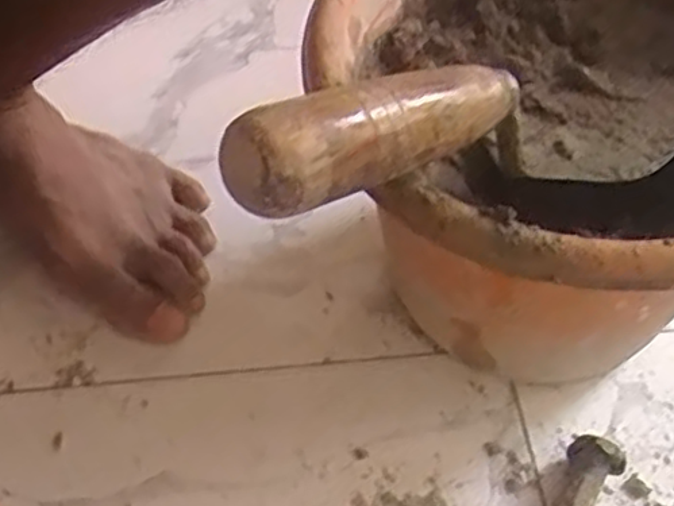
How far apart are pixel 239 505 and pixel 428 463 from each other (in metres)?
0.095

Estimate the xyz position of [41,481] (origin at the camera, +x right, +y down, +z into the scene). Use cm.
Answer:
(-14.1, 10.9, 40.8)

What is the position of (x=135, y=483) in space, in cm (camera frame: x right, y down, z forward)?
(-9.7, 11.2, 41.3)

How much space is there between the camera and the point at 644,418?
1.432ft

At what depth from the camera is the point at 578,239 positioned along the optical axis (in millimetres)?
292

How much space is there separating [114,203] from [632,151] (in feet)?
0.899

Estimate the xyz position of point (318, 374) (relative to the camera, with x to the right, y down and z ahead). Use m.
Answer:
(-0.010, 0.064, 0.448)

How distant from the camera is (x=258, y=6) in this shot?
0.632m

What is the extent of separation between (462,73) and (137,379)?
0.787 feet

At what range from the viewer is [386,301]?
0.476 m

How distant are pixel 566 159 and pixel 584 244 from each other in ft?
0.278

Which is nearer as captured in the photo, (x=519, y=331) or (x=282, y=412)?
(x=519, y=331)

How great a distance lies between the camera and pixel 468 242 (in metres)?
0.298

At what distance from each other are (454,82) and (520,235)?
5.8 centimetres

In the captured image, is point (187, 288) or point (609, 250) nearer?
point (609, 250)

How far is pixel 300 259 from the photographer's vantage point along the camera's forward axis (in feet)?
1.636

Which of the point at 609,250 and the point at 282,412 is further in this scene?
the point at 282,412

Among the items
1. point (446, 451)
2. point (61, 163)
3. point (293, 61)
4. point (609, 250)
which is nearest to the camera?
point (609, 250)

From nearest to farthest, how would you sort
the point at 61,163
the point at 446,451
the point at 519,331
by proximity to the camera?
the point at 519,331, the point at 446,451, the point at 61,163

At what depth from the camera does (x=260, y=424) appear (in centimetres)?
43.3

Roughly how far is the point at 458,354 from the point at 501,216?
16.5 cm

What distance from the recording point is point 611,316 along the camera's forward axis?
0.359m

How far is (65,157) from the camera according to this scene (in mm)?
482
